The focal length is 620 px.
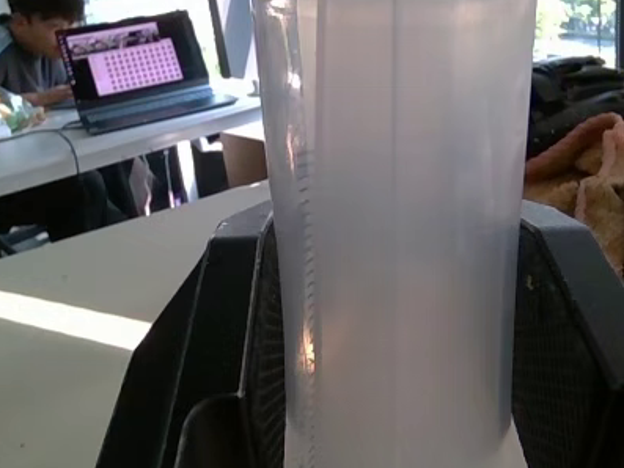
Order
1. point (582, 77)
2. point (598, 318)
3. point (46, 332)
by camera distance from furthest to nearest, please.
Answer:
point (582, 77) > point (46, 332) > point (598, 318)

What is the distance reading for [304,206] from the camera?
2.96 inches

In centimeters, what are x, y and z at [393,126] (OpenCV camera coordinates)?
(0.9, -1.2, 6.9)

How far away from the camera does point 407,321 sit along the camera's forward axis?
0.247ft

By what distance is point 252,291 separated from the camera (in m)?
0.070

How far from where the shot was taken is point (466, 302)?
7.5cm

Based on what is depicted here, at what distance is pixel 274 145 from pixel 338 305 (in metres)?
0.021

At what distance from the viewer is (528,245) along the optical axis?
77 millimetres

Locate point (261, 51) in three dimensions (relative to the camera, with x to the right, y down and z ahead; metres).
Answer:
(-0.006, -0.023, 0.076)

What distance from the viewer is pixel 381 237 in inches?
2.85

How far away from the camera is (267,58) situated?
75 millimetres

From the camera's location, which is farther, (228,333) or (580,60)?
(580,60)

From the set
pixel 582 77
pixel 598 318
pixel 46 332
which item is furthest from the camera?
pixel 582 77

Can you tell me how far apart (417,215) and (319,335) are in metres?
0.020

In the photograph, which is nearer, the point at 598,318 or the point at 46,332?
the point at 598,318

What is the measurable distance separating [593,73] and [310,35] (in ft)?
1.888

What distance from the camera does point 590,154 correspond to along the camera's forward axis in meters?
0.506

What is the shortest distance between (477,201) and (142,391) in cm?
4.2

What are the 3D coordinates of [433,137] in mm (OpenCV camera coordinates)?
(14, -11, 70)

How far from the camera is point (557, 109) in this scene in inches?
21.00

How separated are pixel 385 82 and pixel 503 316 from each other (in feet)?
0.109

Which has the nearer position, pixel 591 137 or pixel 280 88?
pixel 280 88
